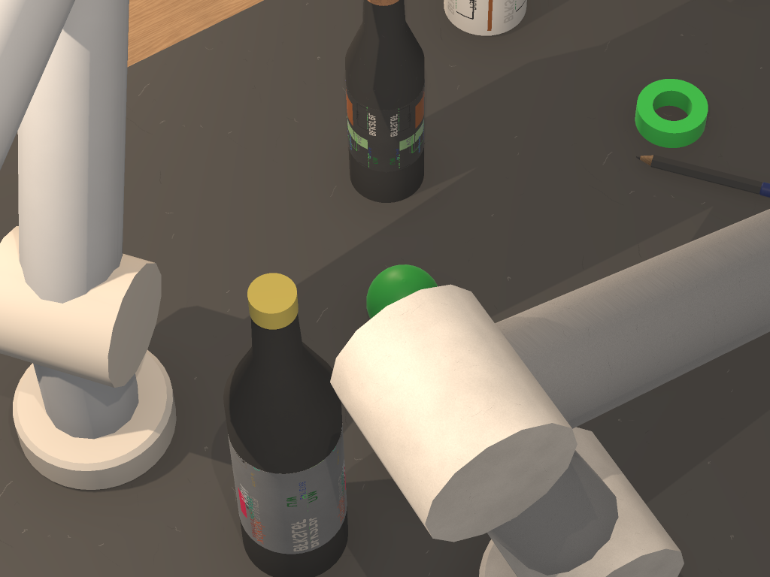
1. Calculate the distance from the pencil at (707, 174) to the bottle at (286, 442). Report lengths in meters.
Around 0.51 meters, point to point.
2. How far is point (683, 89) from point (78, 226)? Report lengths in meters.
Best guess: 0.58 meters.
3. Quick one: point (689, 87) nearer the lens than the bottle at (286, 442)?
no
4. Guess how far the pencil at (707, 174) is from the lens. Report lengths in meters.
Estimated at 1.71 meters.
5. For this image, is the camera closer to point (192, 478) or not, when compared with point (397, 306)?
no
6. Checking: how far is point (78, 226) from my camera right now? Report lengths in meters.
Around 1.39 meters.
